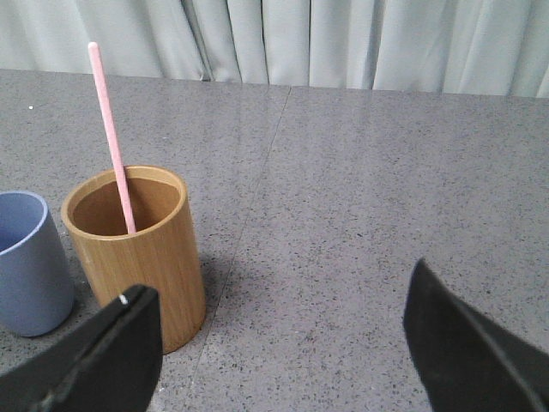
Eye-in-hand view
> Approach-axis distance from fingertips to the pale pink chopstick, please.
About 190 millimeters.
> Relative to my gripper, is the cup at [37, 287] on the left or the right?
Left.
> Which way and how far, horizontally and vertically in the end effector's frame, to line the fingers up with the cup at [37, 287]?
181 millimeters left; 107 millimeters down.
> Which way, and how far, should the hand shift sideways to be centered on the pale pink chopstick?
112 millimeters left.
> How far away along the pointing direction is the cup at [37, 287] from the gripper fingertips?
About 177 millimeters.
